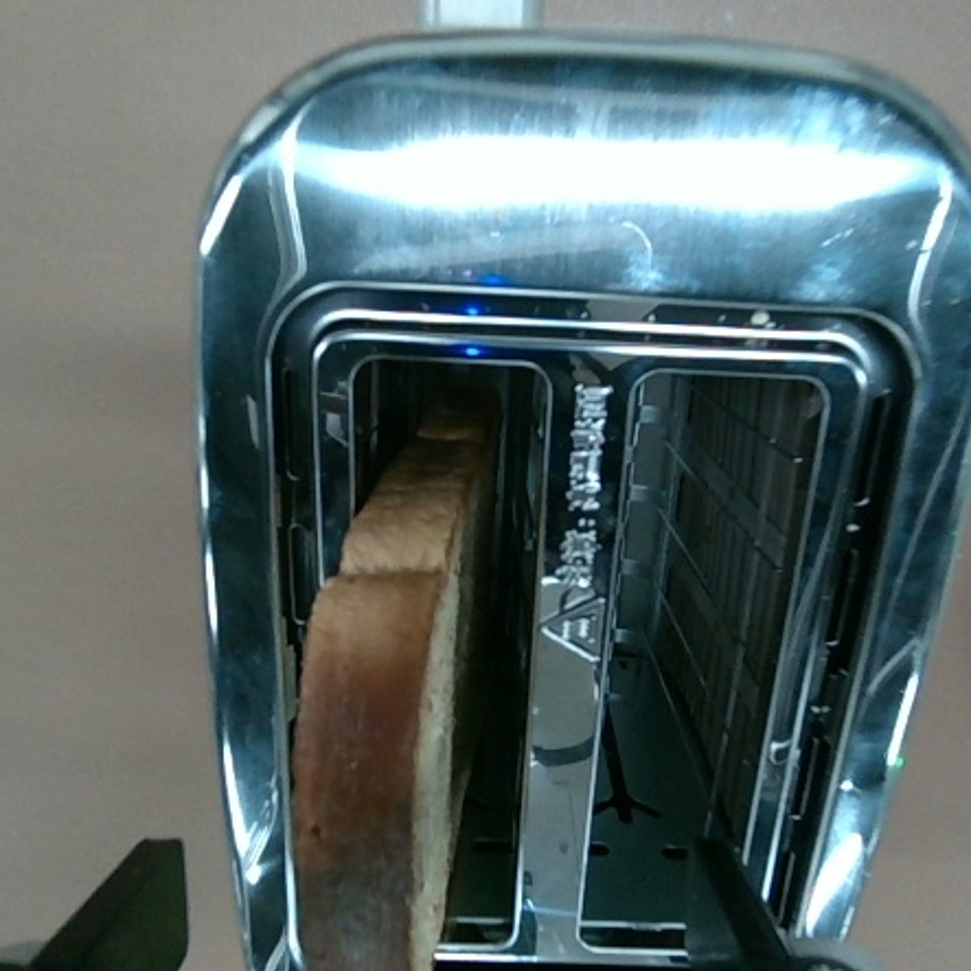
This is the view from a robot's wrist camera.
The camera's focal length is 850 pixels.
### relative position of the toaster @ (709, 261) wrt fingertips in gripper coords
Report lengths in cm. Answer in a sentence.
The toaster is 4.7 centimetres to the right, 11.1 centimetres up and 0.9 centimetres back.

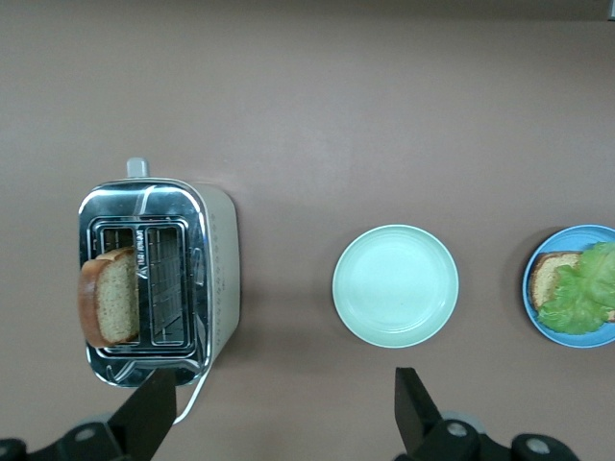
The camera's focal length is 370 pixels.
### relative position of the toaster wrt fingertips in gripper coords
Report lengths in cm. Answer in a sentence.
The toaster is 14.0 centimetres to the left, 5.1 centimetres up and 26.1 centimetres forward.

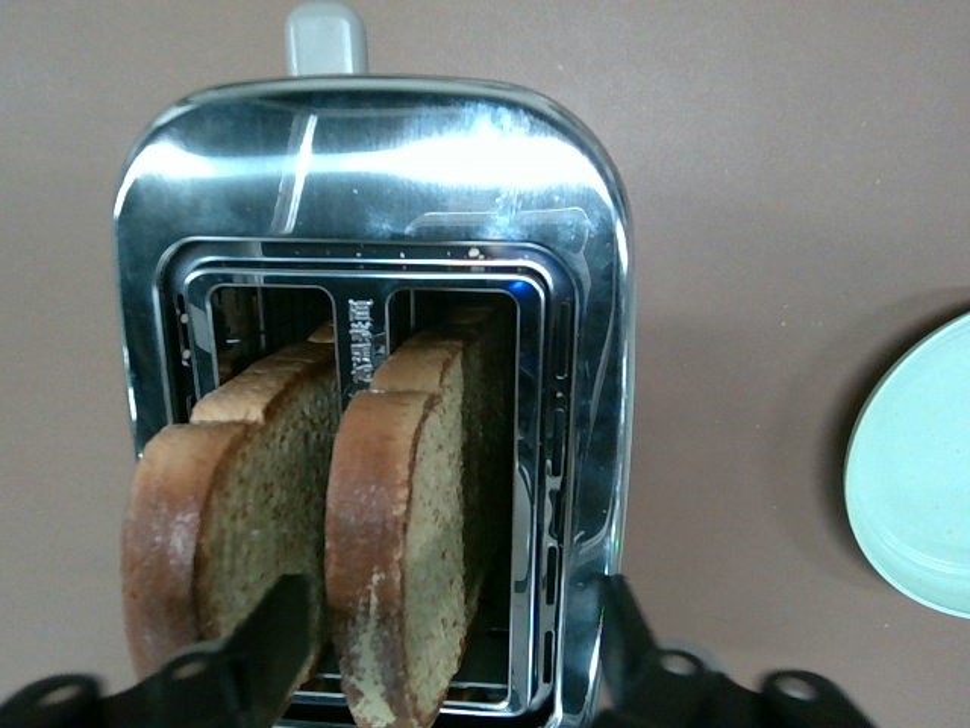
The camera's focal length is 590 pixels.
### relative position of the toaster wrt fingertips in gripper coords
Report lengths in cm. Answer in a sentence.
The toaster is 2.4 centimetres to the left, 10.6 centimetres up and 0.3 centimetres back.

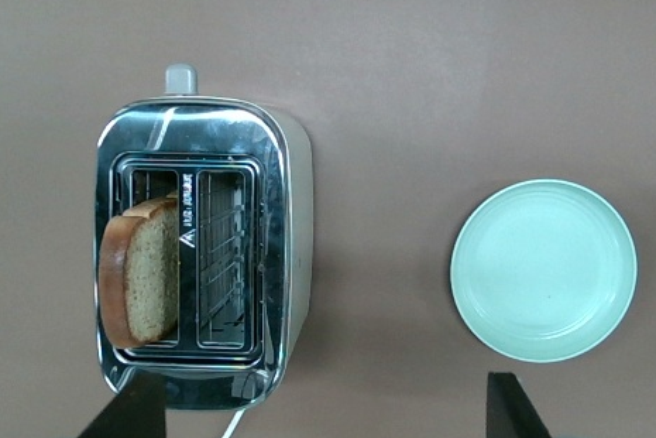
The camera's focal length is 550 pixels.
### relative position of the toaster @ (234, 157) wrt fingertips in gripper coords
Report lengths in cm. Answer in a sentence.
The toaster is 8.6 centimetres to the left, 5.5 centimetres up and 25.3 centimetres forward.

